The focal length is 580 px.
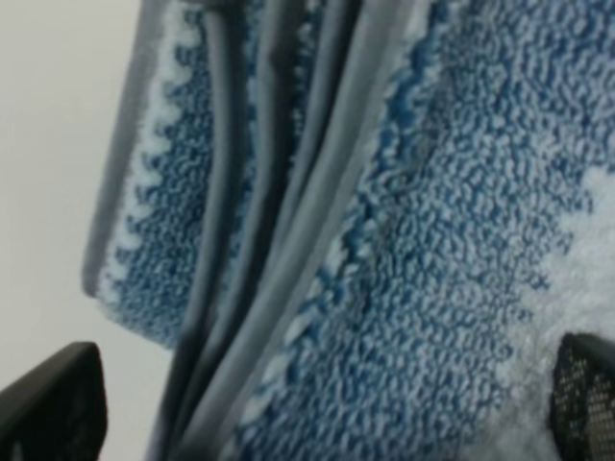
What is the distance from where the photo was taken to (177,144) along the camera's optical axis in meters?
0.139

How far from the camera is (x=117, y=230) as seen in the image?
0.489 feet

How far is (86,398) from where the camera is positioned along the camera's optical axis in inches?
4.52

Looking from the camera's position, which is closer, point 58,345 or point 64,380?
point 64,380

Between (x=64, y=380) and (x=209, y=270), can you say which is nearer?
(x=64, y=380)

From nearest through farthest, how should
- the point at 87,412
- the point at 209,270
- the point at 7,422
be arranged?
the point at 7,422, the point at 87,412, the point at 209,270

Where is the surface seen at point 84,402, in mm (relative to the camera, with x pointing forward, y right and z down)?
(114, -44, 33)

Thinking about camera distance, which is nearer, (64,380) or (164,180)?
(64,380)

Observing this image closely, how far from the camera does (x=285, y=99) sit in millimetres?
133

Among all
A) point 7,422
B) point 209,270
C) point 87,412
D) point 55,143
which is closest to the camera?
point 7,422

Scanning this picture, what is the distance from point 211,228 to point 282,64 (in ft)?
0.140

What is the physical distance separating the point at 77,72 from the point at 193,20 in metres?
0.065

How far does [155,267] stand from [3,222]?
8.2 cm

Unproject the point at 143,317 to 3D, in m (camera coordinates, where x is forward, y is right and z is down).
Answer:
(0.157, -0.044, 0.023)

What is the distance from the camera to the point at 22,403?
96 millimetres

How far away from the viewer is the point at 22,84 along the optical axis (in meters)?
0.181

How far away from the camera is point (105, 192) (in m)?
0.150

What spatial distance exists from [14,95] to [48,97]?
11 mm

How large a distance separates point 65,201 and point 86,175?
0.042ft

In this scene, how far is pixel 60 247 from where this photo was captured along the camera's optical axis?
0.199 m

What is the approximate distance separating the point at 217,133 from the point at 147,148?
0.018 meters

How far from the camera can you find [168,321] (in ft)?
0.514

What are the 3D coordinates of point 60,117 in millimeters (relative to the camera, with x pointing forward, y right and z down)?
(183, -78, -36)
